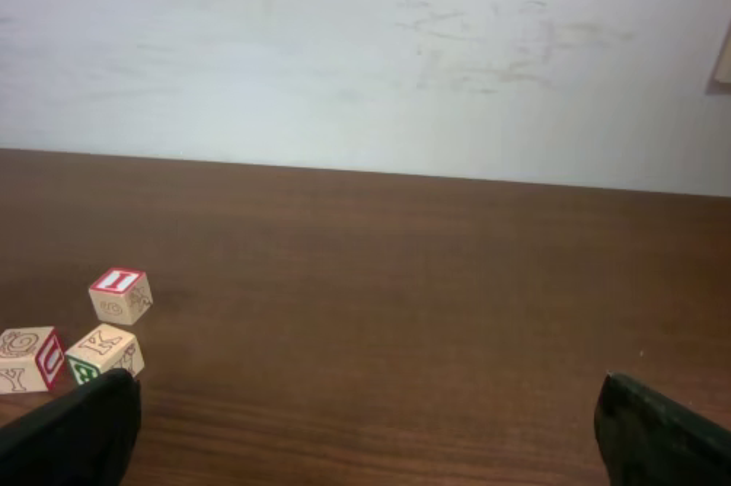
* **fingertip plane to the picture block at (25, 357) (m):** 0.15
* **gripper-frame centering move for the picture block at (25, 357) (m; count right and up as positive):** [-0.21, -0.12]
